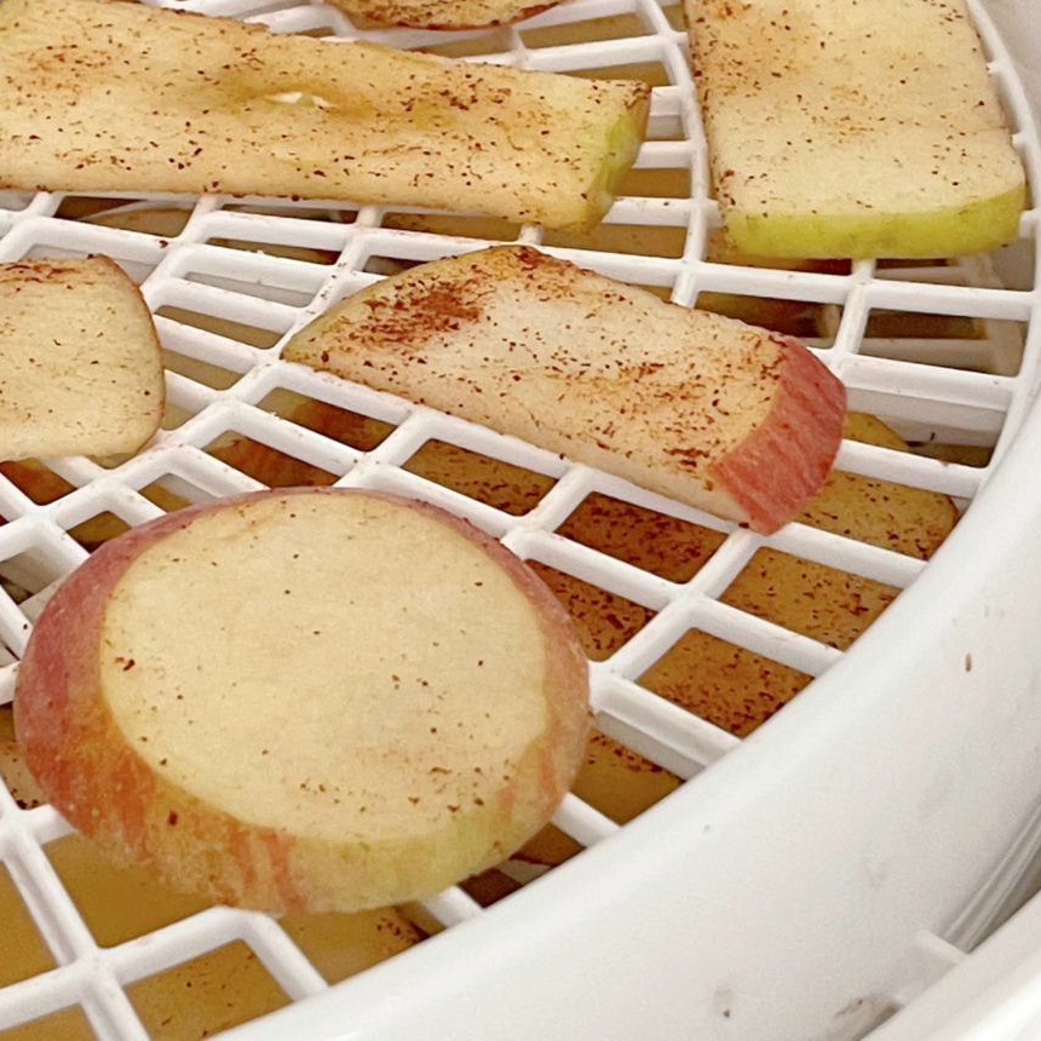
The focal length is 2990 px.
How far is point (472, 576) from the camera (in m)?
0.266
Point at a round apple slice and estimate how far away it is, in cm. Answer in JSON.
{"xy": [304, 701], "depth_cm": 25.3}
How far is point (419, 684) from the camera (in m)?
0.255
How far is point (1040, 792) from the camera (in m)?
0.279
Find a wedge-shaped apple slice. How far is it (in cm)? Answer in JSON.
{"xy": [275, 114], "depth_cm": 32.5}
